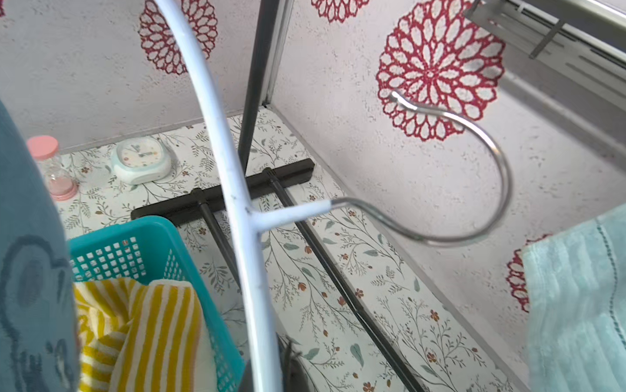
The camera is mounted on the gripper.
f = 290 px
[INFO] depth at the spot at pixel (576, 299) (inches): 10.1
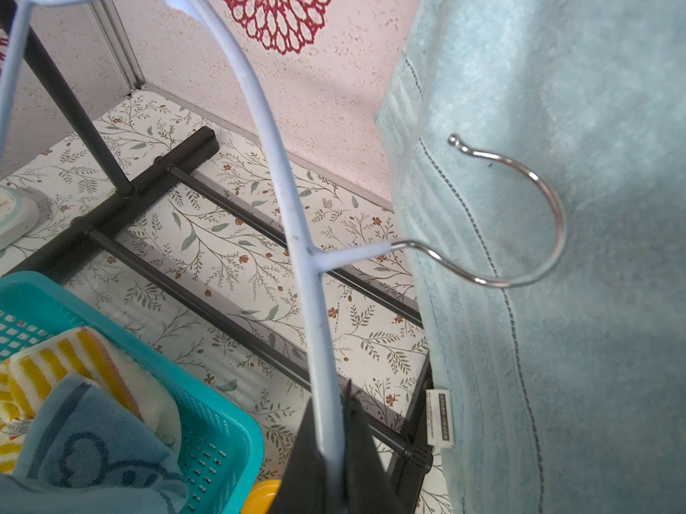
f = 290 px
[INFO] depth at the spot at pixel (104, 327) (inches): 12.1
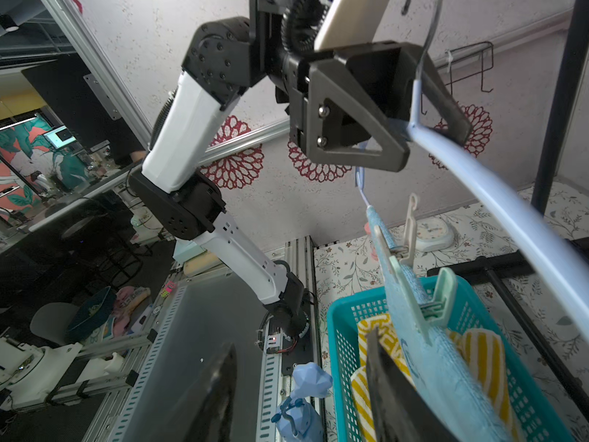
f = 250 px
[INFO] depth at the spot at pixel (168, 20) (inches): 21.0
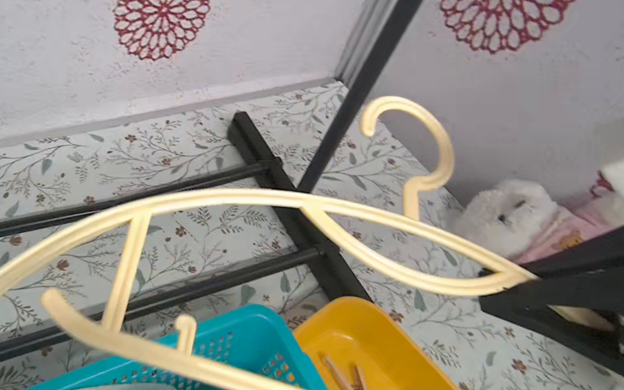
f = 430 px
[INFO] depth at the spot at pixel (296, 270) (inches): 24.4
